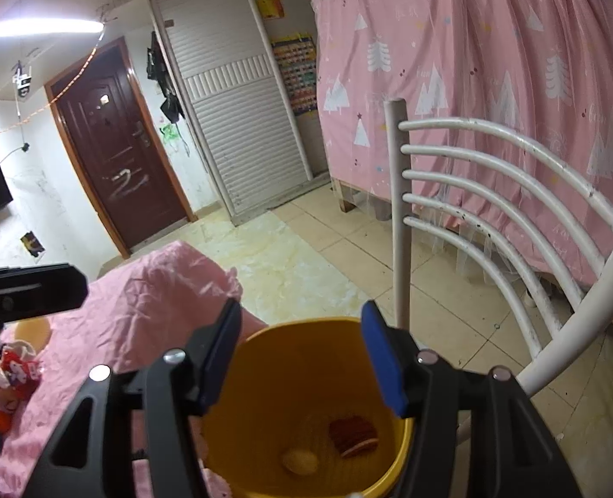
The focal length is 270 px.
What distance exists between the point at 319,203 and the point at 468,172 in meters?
1.29

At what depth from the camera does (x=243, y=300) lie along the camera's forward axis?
4.463ft

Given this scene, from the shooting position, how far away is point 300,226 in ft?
5.96

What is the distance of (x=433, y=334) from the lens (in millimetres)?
902

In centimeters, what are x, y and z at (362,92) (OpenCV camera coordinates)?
(28.2, -77.3, 113.3)

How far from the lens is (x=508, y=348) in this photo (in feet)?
2.37

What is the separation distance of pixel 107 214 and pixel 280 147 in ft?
5.90

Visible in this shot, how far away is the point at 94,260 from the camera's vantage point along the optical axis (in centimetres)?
206.1

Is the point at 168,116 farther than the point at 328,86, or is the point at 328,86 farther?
the point at 168,116

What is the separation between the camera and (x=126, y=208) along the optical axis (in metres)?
2.15

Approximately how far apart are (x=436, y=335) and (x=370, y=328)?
96.7 cm

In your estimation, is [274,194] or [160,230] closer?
[274,194]

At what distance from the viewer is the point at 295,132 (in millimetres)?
1973

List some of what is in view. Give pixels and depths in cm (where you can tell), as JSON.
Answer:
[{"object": "yellow bin", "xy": [252, 480]}, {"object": "pale crumpled paper ball", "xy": [299, 462], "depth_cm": 31.8}]

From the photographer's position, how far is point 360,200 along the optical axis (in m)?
1.68

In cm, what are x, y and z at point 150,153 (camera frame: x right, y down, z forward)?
(-145.0, -88.4, 205.7)

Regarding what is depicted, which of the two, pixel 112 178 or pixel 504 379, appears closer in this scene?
pixel 504 379

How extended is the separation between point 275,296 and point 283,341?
100.9cm
